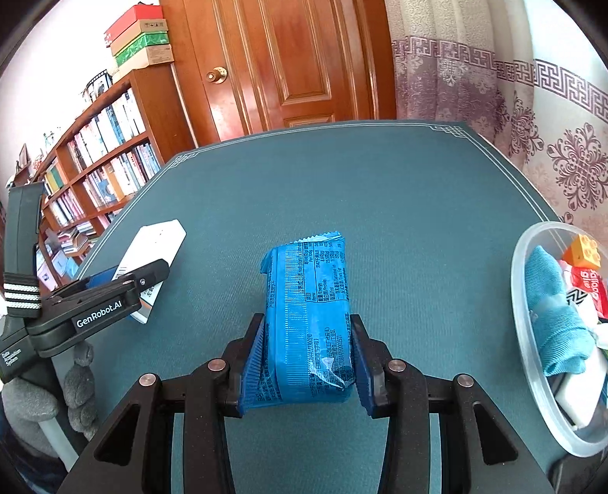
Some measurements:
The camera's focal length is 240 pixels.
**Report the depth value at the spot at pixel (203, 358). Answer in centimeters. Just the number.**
15.7

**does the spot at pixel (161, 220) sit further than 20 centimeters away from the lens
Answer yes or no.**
Yes.

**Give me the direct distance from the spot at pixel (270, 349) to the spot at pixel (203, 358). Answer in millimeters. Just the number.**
97

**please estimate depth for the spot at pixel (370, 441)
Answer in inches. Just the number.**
3.9

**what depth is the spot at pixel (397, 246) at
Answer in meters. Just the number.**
0.203

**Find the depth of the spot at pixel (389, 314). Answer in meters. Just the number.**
0.159

